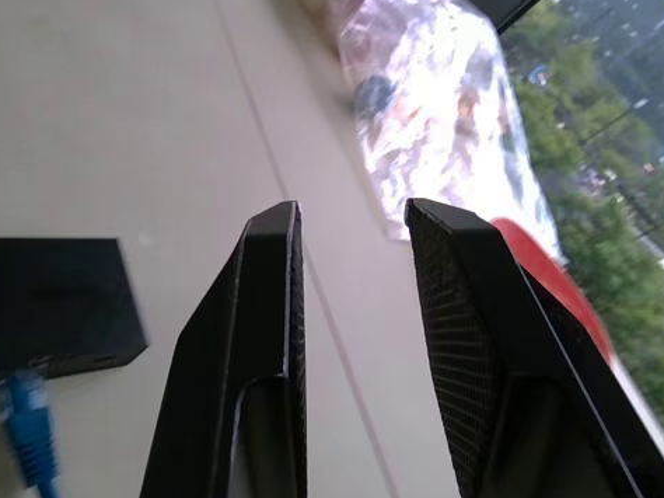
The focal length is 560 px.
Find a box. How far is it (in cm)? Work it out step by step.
Location: (41, 306)
Edge pixels: (28, 237), (54, 377)
Span in pixels = √((54 − 28)² + (377 − 237)²) = 142 px
Real span ≈ 4.5 cm
Depth = focal length × real span ÷ span in pixels = 560 × 4.5 ÷ 142 = 17.7 cm
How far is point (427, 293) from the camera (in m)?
0.087
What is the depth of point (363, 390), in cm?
25.9
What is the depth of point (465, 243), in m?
0.075
